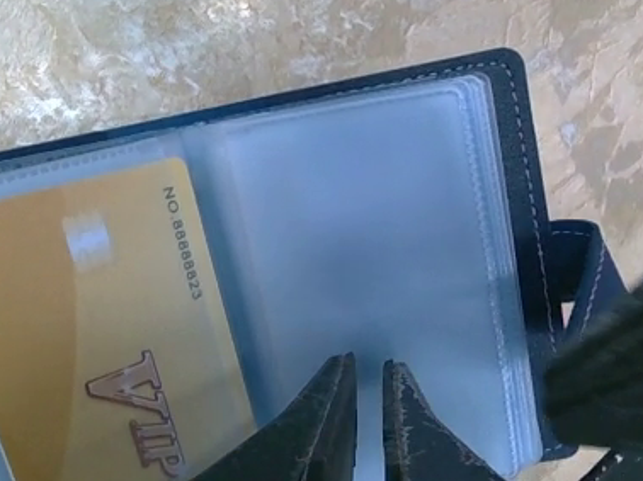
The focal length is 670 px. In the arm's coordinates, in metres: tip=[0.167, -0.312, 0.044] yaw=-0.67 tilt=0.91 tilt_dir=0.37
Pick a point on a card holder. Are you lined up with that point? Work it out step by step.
Card holder: pixel (371, 208)
Going straight down, the gripper lands at: (367, 374)
Gap right in the picture ≈ 0.001 m
Gap up in the picture ≈ 0.038 m
Picture right, in the arm's axes = (cos(yaw), sin(yaw)) = (cos(-0.67), sin(-0.67)) = (0.784, -0.621)
Picture up, in the arm's axes = (-sin(yaw), cos(yaw)) = (0.621, 0.784)
Move = gap right × picture right + gap up × picture up = 0.001 × (0.784, -0.621) + 0.038 × (0.621, 0.784) = (0.024, 0.029) m
New position = tip + move = (0.167, -0.312) + (0.024, 0.029) = (0.191, -0.283) m
Distance to move = √(0.024² + 0.029²) = 0.038 m
Lined up (within 0.02 m)? 0.038 ≥ 0.02, so no
